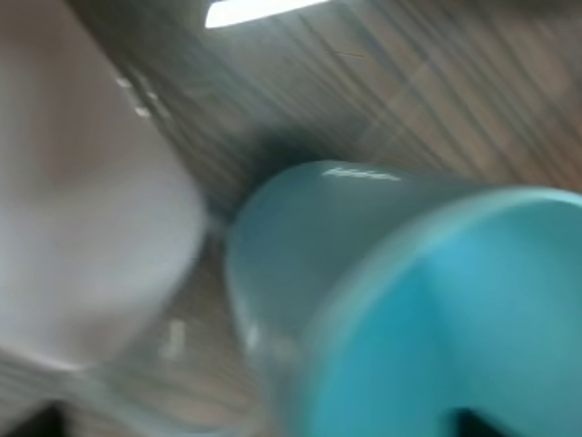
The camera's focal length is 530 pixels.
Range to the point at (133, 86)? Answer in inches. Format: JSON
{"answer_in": 5.8}
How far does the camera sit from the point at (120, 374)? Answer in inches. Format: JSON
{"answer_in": 7.0}
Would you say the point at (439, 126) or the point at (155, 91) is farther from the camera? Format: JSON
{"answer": "point at (439, 126)"}
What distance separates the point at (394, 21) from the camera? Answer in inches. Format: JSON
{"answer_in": 6.4}
